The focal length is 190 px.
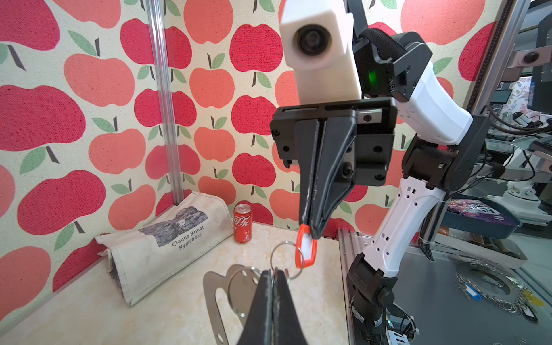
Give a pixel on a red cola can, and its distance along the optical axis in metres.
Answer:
[242, 223], 0.637 metres

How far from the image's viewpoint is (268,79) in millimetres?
666

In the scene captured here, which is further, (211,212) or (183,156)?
(183,156)

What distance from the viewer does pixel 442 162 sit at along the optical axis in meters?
0.352

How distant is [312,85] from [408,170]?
0.351m

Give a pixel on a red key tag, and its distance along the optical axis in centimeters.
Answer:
[306, 251], 11.2 centimeters

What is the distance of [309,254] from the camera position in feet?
0.380

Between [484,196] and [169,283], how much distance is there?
147.8cm

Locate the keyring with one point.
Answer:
(271, 257)

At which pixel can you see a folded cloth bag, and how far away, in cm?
(167, 236), 57.0 cm

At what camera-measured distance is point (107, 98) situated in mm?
593

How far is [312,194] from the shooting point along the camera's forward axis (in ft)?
0.412

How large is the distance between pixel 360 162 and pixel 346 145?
4.5cm

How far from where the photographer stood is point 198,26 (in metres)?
0.675

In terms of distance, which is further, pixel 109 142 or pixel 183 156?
pixel 183 156

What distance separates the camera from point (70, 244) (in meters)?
0.537

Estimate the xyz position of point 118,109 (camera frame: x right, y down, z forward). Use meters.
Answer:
(-0.498, -0.179, 0.627)

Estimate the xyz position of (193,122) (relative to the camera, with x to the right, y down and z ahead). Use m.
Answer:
(-0.323, -0.180, 0.794)

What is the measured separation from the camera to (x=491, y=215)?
641 millimetres

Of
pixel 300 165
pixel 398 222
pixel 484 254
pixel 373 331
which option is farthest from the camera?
pixel 484 254

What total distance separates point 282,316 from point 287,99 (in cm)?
66.4
